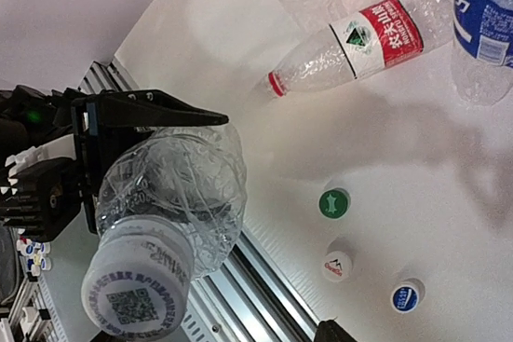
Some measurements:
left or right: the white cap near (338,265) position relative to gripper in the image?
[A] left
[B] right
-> B
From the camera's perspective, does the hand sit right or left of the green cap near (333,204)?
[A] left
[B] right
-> A
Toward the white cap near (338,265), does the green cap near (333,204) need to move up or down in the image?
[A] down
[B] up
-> A
